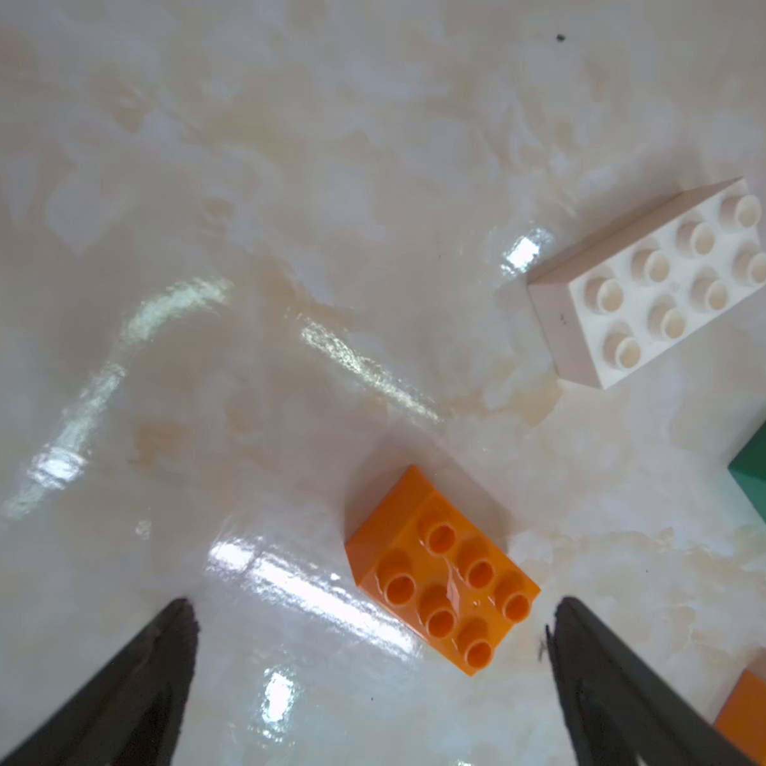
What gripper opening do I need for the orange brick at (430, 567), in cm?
Around 3.1 centimetres
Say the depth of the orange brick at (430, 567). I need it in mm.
Around 119 millimetres
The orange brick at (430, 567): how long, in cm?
Around 5.2 centimetres
